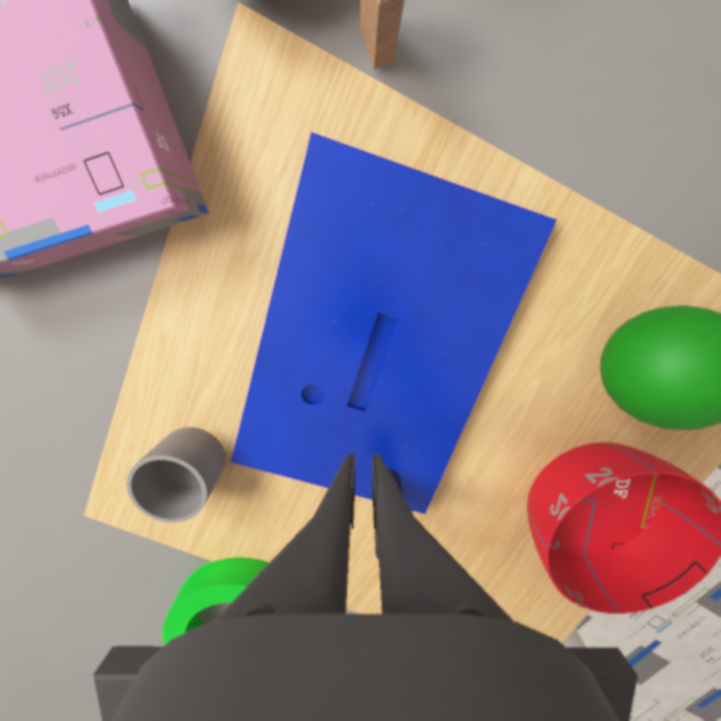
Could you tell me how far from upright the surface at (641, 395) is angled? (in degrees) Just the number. 29
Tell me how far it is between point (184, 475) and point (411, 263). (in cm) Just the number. 20.3
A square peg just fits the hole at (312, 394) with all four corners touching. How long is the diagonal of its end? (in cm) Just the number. 1.4
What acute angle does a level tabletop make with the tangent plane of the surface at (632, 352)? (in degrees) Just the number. 76
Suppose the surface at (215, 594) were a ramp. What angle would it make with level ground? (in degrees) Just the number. 0
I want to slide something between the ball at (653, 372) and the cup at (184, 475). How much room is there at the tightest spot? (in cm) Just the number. 23.6
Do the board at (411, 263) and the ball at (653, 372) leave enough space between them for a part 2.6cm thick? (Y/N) Y
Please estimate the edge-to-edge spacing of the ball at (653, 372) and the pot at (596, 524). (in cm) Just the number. 2.4
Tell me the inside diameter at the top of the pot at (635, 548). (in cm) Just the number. 10.4
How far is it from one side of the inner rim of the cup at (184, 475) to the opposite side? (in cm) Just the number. 4.2
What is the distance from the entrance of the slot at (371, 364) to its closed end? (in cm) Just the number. 0.5
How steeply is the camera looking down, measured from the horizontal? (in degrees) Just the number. 72
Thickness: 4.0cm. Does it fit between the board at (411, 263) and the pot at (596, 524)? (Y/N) Y
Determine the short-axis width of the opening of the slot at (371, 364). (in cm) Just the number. 1.2
